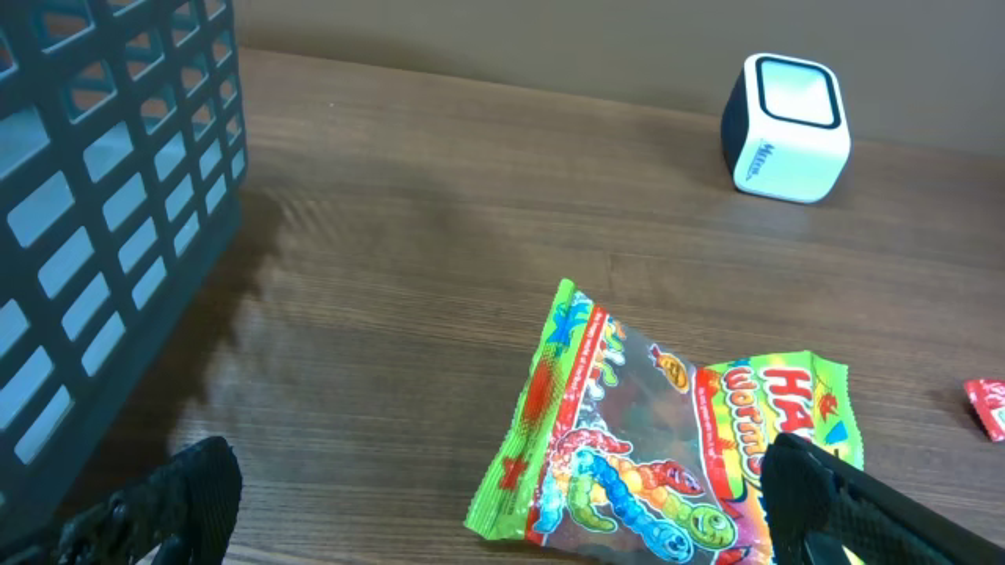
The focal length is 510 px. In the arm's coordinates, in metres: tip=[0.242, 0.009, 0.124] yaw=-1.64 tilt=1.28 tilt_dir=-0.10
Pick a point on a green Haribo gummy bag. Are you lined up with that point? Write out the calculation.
Green Haribo gummy bag: pixel (676, 432)
Spot straight below the gripper: below the picture
Error right in the picture ≈ 0.098 m
Error up in the picture ≈ 0.083 m
Picture right, in the arm's axes = (cos(yaw), sin(yaw)) = (cos(-1.64), sin(-1.64)) = (-0.069, -0.998)
Picture up, in the arm's axes = (-sin(yaw), cos(yaw)) = (0.998, -0.069)
Move = error right · picture right + error up · picture up = 0.098 · (-0.069, -0.998) + 0.083 · (0.998, -0.069) = (0.076, -0.104) m
Goal = tip + move = (0.242, 0.009) + (0.076, -0.104) = (0.318, -0.095) m
Length of the move = √(0.076² + (-0.104)²) = 0.129 m
Lined up (within 0.02 m)? 0.129 ≥ 0.02, so no
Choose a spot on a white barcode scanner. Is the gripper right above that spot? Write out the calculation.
White barcode scanner: pixel (785, 127)
Spot straight below the gripper: below the picture
Error right in the picture ≈ 0.251 m
Error up in the picture ≈ 0.362 m
Picture right, in the arm's axes = (cos(yaw), sin(yaw)) = (cos(-1.64), sin(-1.64)) = (-0.069, -0.998)
Picture up, in the arm's axes = (-sin(yaw), cos(yaw)) = (0.998, -0.069)
Move = error right · picture right + error up · picture up = 0.251 · (-0.069, -0.998) + 0.362 · (0.998, -0.069) = (0.344, -0.275) m
Goal = tip + move = (0.242, 0.009) + (0.344, -0.275) = (0.586, -0.266) m
Length of the move = √(0.344² + (-0.275)²) = 0.440 m
Lined up (within 0.02 m)? 0.440 ≥ 0.02, so no
